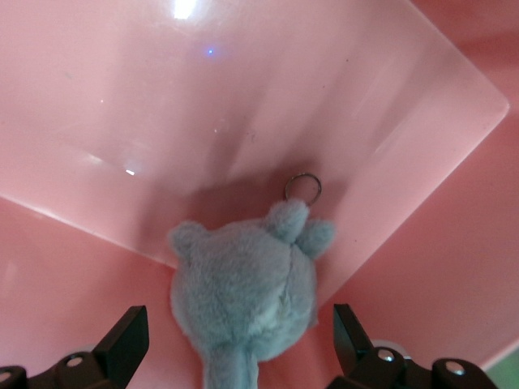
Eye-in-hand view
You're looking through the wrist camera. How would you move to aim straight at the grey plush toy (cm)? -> Right 0.2 centimeters; up 0.2 centimeters
